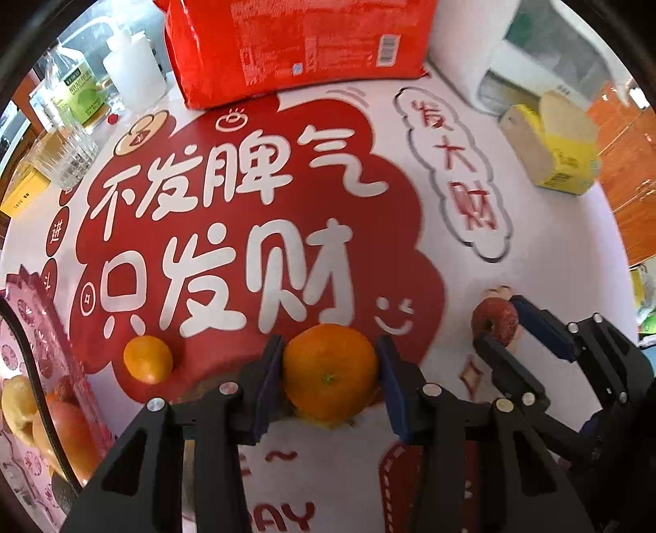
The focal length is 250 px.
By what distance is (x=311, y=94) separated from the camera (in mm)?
213

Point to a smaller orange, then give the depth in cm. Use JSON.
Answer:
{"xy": [148, 359], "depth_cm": 11.9}

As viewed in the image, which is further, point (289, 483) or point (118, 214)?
point (118, 214)

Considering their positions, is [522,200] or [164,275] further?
[522,200]

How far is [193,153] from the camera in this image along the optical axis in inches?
7.36

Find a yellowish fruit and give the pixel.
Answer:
(17, 404)

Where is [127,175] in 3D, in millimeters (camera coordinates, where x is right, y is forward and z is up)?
(-202, 181, 104)

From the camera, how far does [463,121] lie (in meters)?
0.22

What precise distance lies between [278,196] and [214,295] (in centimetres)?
8.4

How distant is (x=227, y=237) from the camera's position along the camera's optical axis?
167mm

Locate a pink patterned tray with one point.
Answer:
[36,328]

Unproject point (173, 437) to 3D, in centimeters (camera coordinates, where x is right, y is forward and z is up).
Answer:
(-5.1, 6.0, -5.3)

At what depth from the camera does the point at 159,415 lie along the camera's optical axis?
0.199 ft

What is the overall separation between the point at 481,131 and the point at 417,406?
11.75 inches

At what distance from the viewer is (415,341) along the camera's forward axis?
0.507 ft

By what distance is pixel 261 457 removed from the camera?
0.13 m

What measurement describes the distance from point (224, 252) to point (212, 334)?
0.06 meters

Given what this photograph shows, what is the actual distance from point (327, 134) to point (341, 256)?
116mm

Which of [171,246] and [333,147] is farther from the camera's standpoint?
[333,147]

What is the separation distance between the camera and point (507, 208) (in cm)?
18.9

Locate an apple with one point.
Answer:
(69, 434)
